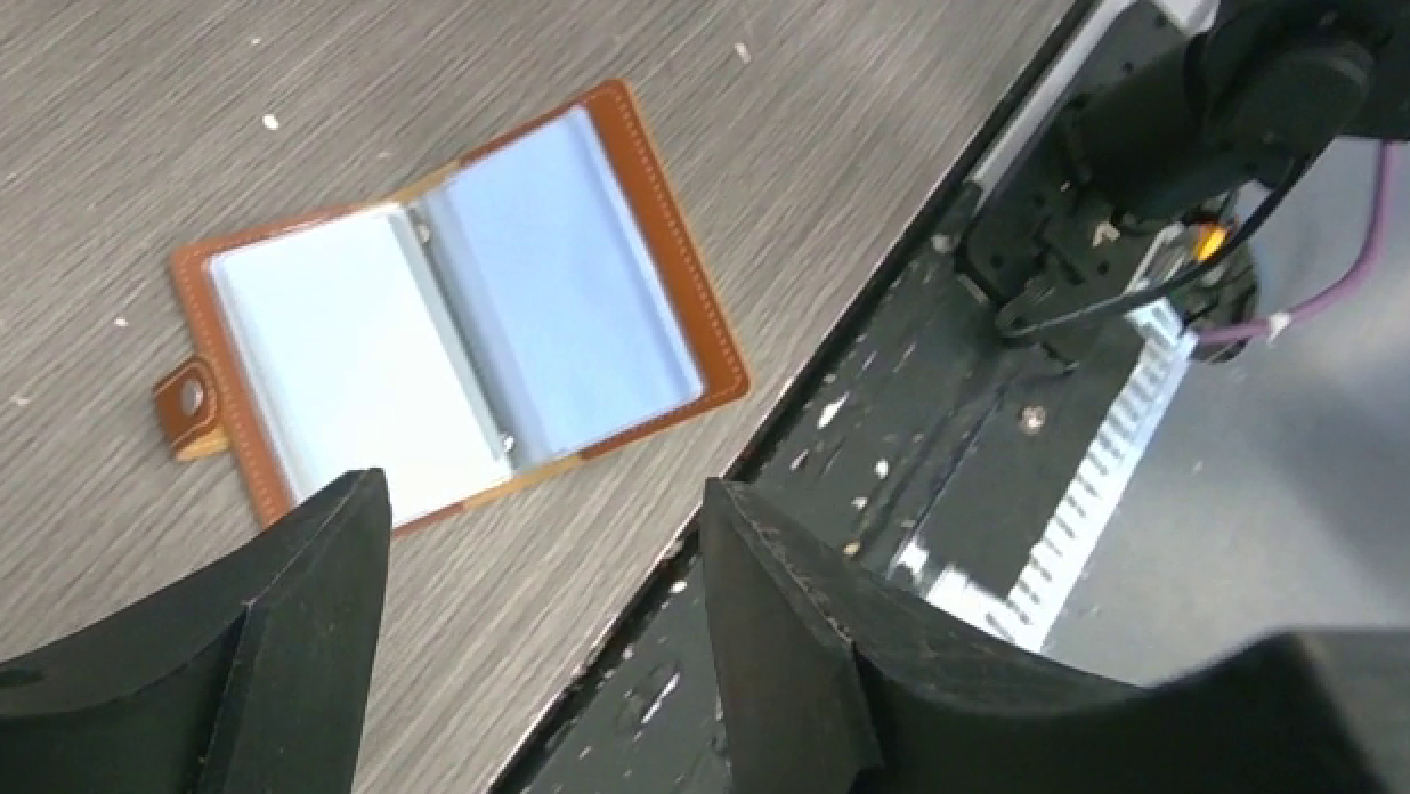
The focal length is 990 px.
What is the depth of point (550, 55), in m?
0.358
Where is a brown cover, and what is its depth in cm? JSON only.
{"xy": [206, 404], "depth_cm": 27.5}
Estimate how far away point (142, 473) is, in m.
0.279
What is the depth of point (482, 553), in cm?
30.7
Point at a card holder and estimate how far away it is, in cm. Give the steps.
Pixel: (455, 334)
Edges: (168, 439), (686, 237)
Size in the image = sqrt((686 - 168)**2 + (439 - 237)**2) = 556 px
Real size ~ 15.9 cm
Depth = focal length * real size / size in the image = 990 * 15.9 / 556 = 28.3 cm
